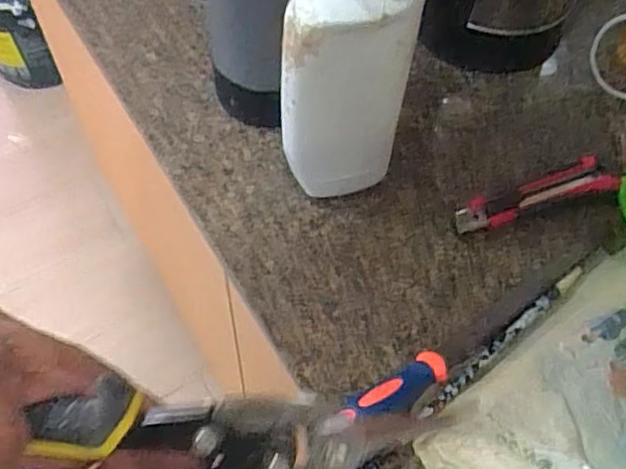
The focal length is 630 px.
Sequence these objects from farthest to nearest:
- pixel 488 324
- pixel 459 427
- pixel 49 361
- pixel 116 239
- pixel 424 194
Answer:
pixel 116 239
pixel 424 194
pixel 488 324
pixel 459 427
pixel 49 361

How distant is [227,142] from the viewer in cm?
54.7

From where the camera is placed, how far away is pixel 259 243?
0.497 m

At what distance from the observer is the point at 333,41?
1.242 ft

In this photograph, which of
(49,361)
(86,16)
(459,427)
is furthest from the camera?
(86,16)

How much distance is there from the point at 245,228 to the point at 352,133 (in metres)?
0.116

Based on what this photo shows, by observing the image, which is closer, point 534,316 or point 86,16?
point 534,316

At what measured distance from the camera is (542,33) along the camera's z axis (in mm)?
608

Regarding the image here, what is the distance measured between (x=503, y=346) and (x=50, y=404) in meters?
0.313

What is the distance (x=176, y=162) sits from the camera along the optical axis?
1.762 ft

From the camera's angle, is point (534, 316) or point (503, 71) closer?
point (534, 316)

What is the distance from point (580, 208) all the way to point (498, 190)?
0.225 ft

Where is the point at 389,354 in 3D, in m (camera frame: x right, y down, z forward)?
(0.055, 0.087, 0.454)

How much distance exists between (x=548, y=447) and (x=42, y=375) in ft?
0.952

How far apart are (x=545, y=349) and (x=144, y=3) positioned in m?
0.504

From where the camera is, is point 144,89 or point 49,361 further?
point 144,89

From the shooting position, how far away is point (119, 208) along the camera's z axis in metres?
1.677

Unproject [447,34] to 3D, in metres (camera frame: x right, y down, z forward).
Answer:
(0.128, -0.190, 0.592)

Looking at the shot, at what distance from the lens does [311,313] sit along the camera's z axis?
0.469m

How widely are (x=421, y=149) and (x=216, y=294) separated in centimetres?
129.0

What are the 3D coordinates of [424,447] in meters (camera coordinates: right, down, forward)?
(0.075, 0.143, 0.418)

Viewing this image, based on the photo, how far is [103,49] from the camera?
1.960 ft

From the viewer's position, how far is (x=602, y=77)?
2.023 feet
